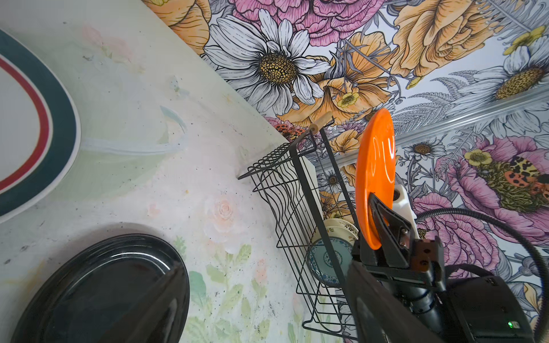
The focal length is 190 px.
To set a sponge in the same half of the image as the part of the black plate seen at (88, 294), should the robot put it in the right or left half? left
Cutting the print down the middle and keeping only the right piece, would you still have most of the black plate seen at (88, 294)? no
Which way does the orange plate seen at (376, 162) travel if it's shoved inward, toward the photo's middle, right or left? left
